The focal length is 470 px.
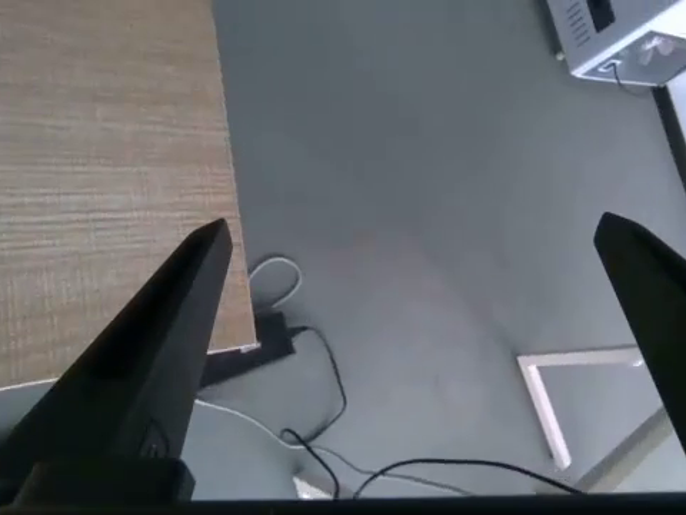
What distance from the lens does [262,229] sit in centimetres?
107.3

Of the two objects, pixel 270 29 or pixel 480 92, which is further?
pixel 480 92

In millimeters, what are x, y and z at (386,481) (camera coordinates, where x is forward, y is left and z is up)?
(1083, -103, -525)

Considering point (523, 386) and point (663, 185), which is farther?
point (663, 185)

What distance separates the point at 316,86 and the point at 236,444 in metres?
0.88

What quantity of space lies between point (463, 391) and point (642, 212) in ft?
3.83

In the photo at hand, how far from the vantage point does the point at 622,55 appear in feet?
4.76

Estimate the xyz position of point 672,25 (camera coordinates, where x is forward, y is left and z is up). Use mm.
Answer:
(1324, -999, 706)

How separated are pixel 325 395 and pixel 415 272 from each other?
407 mm

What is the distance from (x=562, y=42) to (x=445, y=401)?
129.3cm

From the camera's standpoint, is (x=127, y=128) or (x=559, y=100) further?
(x=559, y=100)

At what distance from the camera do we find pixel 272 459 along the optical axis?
3.161 ft

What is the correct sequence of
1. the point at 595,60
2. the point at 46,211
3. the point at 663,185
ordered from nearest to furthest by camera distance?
1. the point at 46,211
2. the point at 595,60
3. the point at 663,185

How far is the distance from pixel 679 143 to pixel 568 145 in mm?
661

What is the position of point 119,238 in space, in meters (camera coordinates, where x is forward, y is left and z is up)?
(0.238, 0.111, 0.010)

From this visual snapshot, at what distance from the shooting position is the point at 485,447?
3.904ft

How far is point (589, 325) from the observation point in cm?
150.2

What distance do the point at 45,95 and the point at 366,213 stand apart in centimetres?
99.9

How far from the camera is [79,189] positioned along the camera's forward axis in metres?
0.23

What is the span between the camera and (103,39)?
25.6cm

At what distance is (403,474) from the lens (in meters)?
1.11

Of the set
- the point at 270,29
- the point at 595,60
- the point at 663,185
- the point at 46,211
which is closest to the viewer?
the point at 46,211

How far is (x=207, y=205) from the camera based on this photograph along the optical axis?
26.1cm
